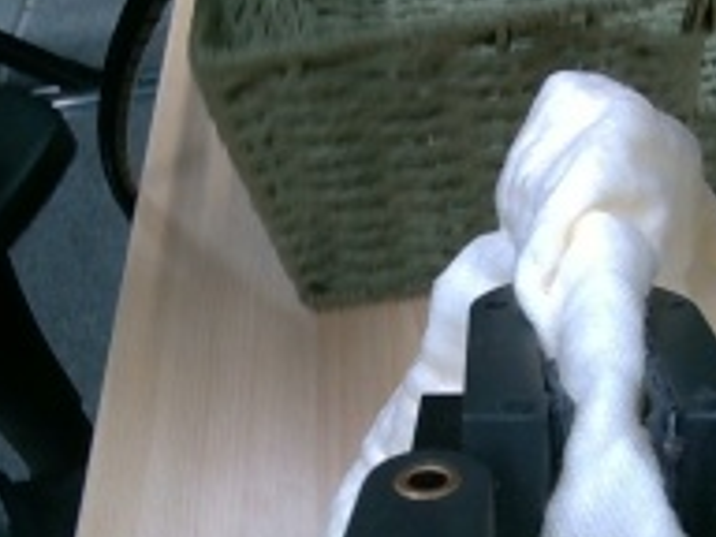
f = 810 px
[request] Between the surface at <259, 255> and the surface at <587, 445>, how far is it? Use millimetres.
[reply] roughly 278 millimetres
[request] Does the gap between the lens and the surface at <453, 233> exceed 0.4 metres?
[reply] no
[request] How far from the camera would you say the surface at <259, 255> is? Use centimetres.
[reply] roughly 35 centimetres
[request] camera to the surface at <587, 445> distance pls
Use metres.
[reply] roughly 0.08 metres
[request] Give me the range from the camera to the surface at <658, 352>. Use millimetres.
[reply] roughly 83 millimetres
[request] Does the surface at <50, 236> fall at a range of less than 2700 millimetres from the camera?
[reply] yes
